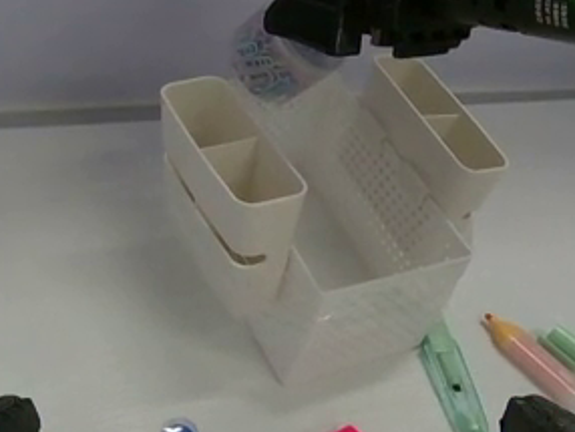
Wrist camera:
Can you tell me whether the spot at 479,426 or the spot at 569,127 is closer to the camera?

The spot at 479,426.

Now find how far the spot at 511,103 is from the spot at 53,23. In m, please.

Approx. 0.466 m.

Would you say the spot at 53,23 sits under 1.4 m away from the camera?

Yes.

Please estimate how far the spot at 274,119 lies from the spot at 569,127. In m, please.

Approx. 0.365 m.

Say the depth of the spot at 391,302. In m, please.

Approx. 0.502 m.

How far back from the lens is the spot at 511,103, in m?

Approx. 0.846 m.

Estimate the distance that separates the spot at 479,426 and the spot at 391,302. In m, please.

Approx. 0.114 m.

